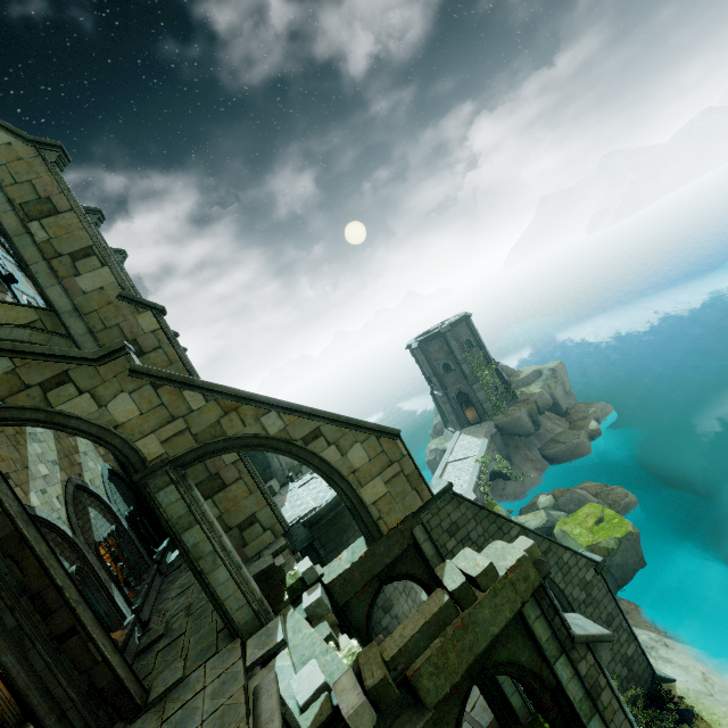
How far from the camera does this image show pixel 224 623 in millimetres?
8734

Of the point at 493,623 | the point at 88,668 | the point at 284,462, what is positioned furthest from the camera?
the point at 284,462

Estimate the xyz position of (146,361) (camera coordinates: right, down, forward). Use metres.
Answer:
(-7.45, -0.10, 12.45)

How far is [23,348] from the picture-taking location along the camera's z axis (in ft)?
25.6

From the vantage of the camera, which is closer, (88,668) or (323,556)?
(88,668)

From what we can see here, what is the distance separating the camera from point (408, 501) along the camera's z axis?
10734 millimetres

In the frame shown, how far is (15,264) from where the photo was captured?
21297mm

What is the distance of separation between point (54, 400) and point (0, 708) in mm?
9532

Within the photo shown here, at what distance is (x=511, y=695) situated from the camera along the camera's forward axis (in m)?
11.1

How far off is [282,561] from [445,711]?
22.9 feet

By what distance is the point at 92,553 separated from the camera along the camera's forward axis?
1175 cm

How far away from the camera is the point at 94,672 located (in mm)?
7875

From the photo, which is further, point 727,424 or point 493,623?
point 727,424

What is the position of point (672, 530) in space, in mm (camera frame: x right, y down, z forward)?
(19580, 10565, 23078)

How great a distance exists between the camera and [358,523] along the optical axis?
10281mm

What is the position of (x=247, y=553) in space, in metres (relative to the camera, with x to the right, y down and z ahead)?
(-4.11, 6.68, 12.84)

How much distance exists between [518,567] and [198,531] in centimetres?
706

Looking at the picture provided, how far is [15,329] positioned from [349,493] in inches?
452

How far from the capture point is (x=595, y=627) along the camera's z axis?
25.9ft

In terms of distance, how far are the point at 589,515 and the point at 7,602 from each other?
2397 cm

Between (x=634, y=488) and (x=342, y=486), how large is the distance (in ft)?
93.6

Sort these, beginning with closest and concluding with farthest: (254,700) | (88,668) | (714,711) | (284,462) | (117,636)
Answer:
(254,700)
(88,668)
(117,636)
(714,711)
(284,462)

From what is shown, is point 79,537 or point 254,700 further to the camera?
point 79,537
